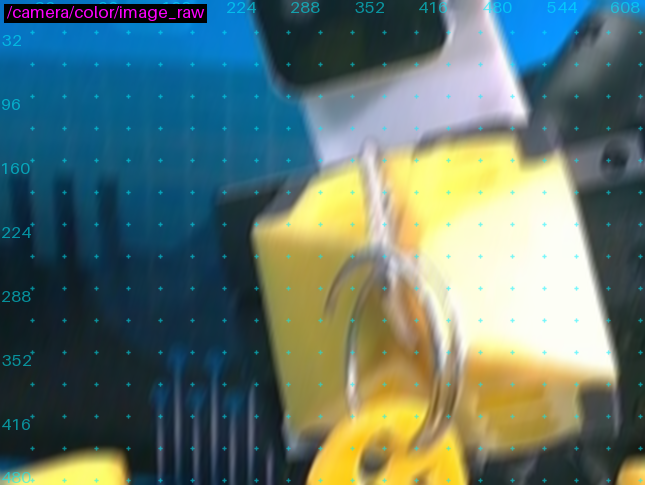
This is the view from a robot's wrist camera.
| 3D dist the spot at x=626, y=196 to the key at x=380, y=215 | 91 mm |
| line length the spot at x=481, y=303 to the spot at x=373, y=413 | 23 mm |
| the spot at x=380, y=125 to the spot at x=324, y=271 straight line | 89 mm |
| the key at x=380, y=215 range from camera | 113 mm |
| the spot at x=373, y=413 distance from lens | 93 mm |
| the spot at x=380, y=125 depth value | 198 mm |
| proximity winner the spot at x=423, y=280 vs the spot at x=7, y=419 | the spot at x=423, y=280 |
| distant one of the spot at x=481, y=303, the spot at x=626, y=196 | the spot at x=626, y=196 |
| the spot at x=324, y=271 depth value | 116 mm |
